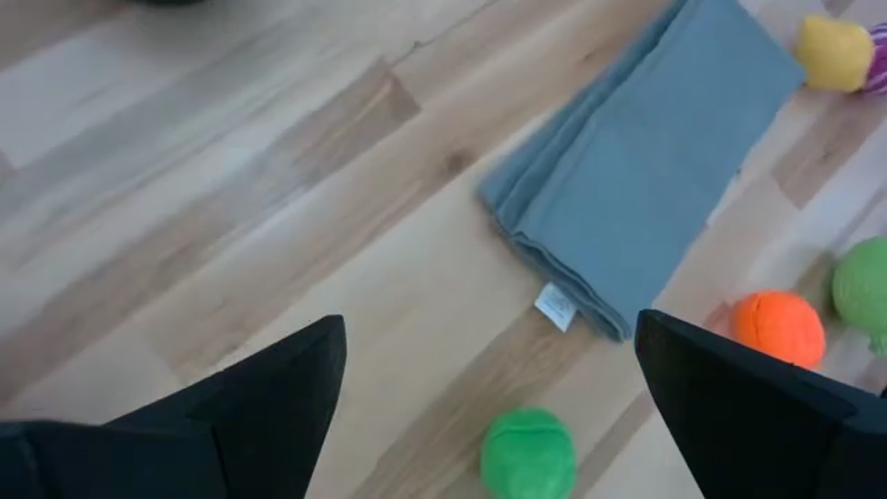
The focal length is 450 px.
does the gripper need to shift left to line up with the round green toy fruit at (x=861, y=272)
True or false?
Answer:
false
does the gripper need to shift left to line up with the green ball at (x=528, y=456)
True or false?
Answer:
false
The green ball at (x=528, y=456): how far in front of the fingers, along the direction the hand points? In cm, please.
Answer:
7.5 cm
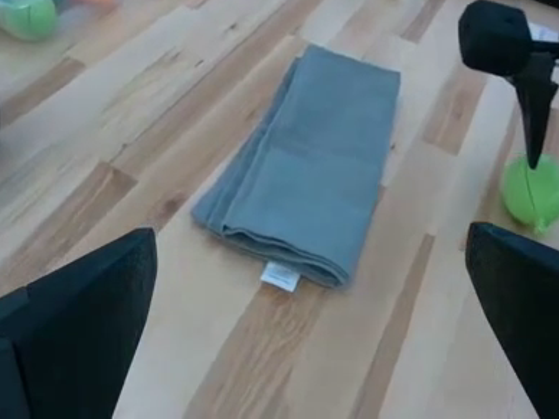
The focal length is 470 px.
The grey cloth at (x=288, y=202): how far in front of the fingers, along the direction the hand points? In cm, please.
Answer:
23.4 cm
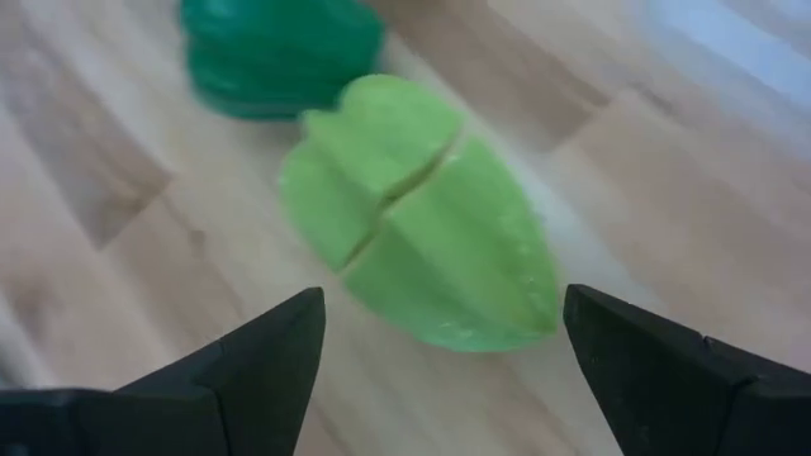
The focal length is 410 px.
The dark green pepper at (x=276, y=51): how far in front of the fingers, along the direction the hand points? In cm, please.
Answer:
2.6 cm
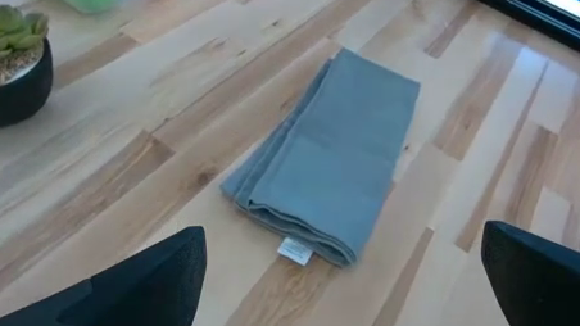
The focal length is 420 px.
The grey cloth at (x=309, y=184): how far in front of the fingers, along the direction the hand points? In cm, please.
Answer:
23.9 cm
